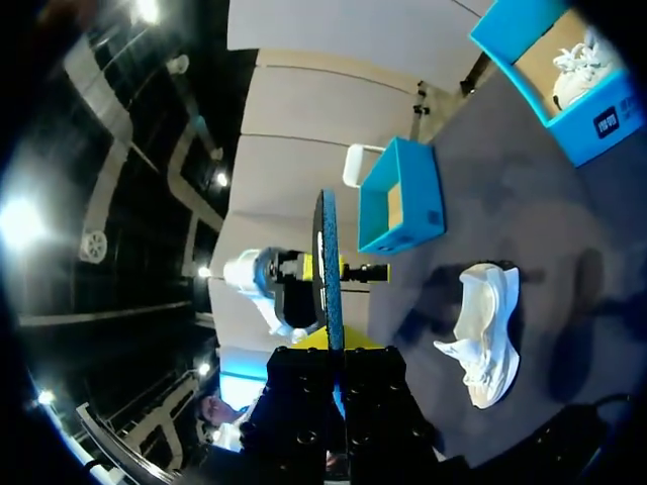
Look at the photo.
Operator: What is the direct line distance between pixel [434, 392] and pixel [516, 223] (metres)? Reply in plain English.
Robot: In the real scene, pixel [434, 392] and pixel [516, 223] are separated by 0.487m, point to point.
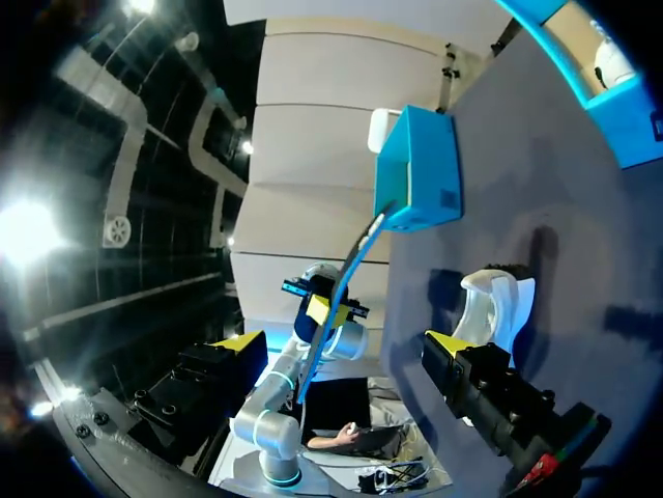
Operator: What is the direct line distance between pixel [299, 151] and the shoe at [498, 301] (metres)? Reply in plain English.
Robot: In the real scene, pixel [299, 151] and the shoe at [498, 301] are separated by 2.012m, point to point.
